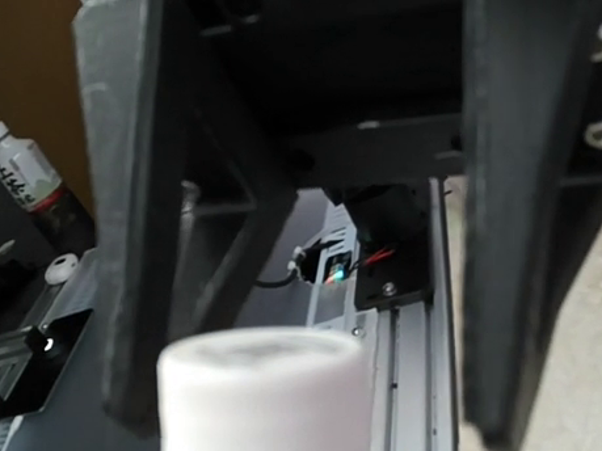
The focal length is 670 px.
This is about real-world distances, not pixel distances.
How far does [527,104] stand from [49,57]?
152.1 cm

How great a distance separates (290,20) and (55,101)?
1.502m

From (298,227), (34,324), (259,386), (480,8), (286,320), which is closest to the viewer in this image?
(259,386)

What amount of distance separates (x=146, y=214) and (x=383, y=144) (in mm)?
60

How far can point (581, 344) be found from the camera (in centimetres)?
44.1

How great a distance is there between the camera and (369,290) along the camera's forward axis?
1.917ft

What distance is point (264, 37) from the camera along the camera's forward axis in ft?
0.419

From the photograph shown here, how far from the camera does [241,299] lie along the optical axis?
0.136m

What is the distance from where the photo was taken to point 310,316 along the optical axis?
60.3cm

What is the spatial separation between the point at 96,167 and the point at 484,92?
0.208 ft

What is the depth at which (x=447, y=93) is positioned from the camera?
13.5cm

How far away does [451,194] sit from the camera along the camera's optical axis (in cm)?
66.2

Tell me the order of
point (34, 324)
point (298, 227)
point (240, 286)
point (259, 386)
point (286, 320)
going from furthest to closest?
point (34, 324)
point (298, 227)
point (286, 320)
point (240, 286)
point (259, 386)

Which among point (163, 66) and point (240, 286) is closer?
point (163, 66)

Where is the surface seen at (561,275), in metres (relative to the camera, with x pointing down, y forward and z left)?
(0.008, 0.103, -0.042)

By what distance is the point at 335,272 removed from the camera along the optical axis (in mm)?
647

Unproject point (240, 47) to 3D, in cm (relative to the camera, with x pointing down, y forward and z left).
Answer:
(-3.6, 13.2, 1.2)

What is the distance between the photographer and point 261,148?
150 mm

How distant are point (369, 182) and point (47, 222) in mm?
874

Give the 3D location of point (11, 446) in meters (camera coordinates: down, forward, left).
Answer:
(0.233, 0.646, 0.301)

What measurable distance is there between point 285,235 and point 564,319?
35.4 centimetres

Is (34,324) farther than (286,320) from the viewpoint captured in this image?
Yes

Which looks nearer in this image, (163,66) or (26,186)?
(163,66)
